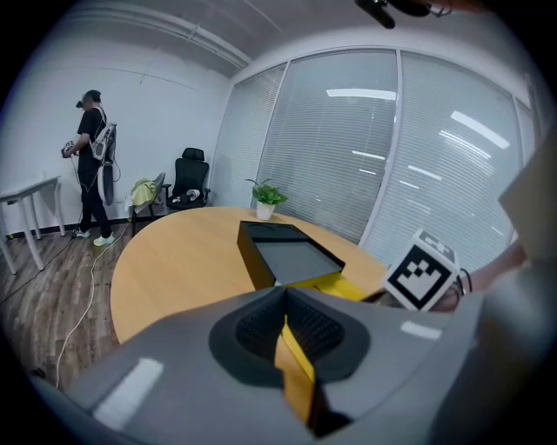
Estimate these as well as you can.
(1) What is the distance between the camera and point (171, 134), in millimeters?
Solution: 1358 millimeters
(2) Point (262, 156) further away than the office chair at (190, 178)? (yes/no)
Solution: no
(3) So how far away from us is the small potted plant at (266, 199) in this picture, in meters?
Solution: 0.693 meters
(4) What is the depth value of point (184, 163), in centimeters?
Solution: 162.0 centimeters
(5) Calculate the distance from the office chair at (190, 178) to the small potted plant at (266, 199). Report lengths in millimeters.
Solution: 1743 millimeters
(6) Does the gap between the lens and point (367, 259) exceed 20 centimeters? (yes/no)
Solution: yes
